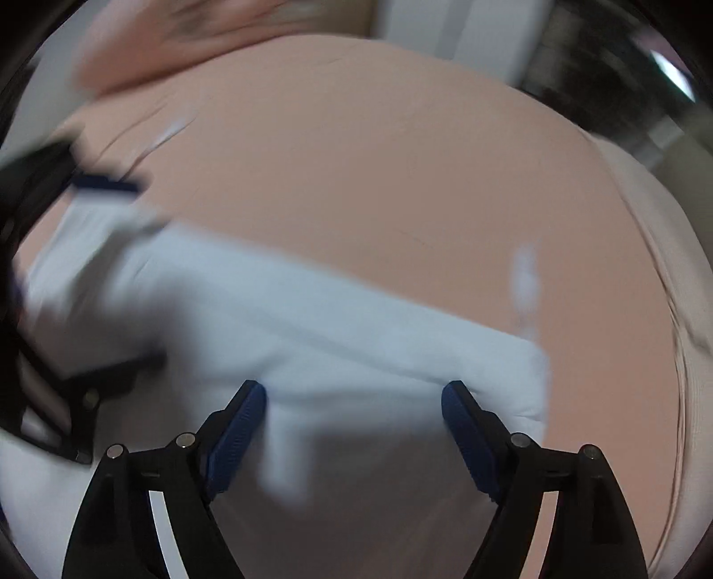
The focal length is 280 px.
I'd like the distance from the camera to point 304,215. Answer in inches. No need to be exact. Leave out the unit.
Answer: 6
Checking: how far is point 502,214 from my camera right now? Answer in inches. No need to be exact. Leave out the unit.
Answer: 7
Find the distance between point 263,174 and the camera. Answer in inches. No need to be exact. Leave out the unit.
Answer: 6
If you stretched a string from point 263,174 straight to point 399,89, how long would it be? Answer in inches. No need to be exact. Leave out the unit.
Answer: 10
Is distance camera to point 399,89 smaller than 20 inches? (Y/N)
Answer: Y.
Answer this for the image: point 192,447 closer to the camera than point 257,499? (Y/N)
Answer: Y.
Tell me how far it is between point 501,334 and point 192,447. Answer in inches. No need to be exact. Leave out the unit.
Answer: 6
